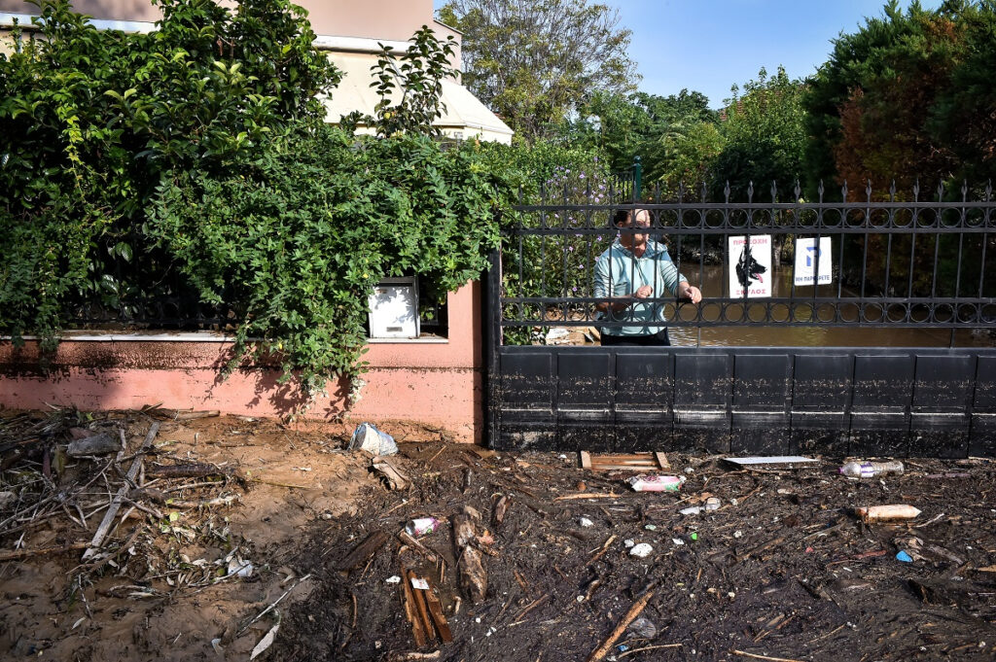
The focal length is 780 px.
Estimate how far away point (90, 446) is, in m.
4.594
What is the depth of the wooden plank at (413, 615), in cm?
359.6
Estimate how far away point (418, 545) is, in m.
4.148
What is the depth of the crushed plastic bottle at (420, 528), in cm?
435.2
